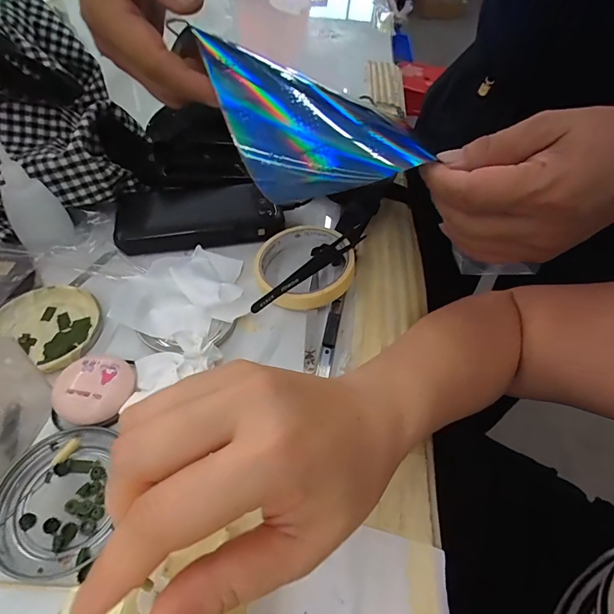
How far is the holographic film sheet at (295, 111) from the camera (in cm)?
27.2
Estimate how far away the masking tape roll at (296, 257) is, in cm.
34.4
